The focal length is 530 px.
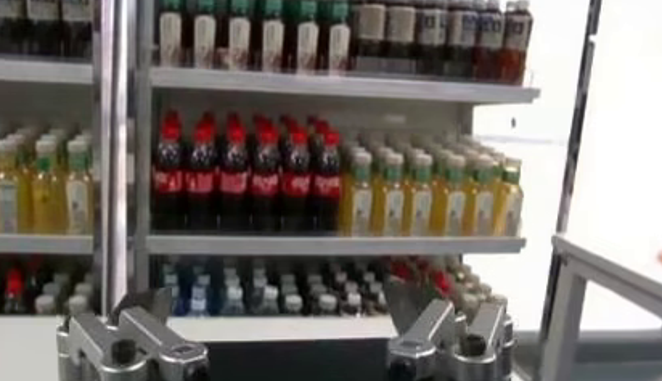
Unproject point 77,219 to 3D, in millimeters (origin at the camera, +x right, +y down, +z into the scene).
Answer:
(-543, 63, 1072)

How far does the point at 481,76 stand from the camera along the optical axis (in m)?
1.29

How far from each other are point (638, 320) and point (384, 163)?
1650 mm

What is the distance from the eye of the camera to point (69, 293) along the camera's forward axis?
1.18m

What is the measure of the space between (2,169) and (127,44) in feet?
1.31

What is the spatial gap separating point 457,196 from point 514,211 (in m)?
0.16

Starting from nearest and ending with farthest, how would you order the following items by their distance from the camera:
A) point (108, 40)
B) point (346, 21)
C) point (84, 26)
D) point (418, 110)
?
point (108, 40), point (84, 26), point (346, 21), point (418, 110)

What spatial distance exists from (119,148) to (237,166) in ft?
0.89

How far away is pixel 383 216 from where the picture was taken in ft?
4.06

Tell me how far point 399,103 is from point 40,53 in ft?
3.17

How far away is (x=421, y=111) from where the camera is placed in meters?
1.59

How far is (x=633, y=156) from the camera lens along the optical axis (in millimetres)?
2030

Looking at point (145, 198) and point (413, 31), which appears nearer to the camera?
point (145, 198)

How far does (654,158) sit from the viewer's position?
206.1cm

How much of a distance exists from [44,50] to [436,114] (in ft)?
3.54

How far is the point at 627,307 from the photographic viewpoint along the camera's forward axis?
2252mm

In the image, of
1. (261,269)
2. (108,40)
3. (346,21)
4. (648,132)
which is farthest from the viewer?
(648,132)

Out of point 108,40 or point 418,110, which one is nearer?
point 108,40

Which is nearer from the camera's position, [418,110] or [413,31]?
[413,31]

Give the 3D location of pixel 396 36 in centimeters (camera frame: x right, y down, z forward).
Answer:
(14.3, -34.8, 119.9)

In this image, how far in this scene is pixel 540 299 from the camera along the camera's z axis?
6.516 ft

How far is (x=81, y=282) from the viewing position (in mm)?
1218

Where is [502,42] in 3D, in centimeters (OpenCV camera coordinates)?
(39.4, -34.5, 126.9)
